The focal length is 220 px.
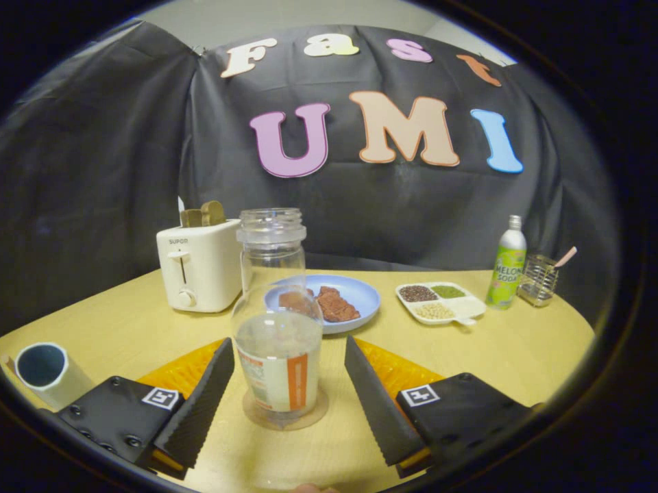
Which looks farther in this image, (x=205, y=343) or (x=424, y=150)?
(x=424, y=150)

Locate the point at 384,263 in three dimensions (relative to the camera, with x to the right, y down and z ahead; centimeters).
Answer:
(18.8, 6.2, 73.4)

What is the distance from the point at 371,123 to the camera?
2.105 ft

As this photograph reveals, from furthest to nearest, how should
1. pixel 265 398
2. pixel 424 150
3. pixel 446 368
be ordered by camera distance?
pixel 424 150 → pixel 446 368 → pixel 265 398

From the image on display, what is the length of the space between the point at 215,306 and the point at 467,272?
23.50 inches

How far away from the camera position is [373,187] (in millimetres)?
690

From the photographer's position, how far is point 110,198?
0.447 meters

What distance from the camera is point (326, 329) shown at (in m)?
0.268

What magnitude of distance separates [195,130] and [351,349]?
3.789 feet

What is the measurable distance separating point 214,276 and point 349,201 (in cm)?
51.7

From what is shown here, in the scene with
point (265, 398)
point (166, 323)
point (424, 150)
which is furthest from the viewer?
point (424, 150)

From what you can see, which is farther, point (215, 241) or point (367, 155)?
point (367, 155)

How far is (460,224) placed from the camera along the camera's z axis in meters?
0.651

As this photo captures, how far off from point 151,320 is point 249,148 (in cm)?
75.6

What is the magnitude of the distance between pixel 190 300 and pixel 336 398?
0.934 ft

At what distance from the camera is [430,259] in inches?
27.49

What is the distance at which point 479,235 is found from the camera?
63.9 cm

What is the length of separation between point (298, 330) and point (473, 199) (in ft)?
2.462

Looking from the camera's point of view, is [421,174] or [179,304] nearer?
[179,304]

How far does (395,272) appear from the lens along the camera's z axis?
0.537 metres

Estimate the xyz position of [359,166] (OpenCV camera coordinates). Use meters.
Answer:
(0.106, -0.298, 0.684)

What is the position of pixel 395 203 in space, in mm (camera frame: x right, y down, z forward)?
(214, -158, 686)

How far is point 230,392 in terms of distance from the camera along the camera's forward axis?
0.172 metres
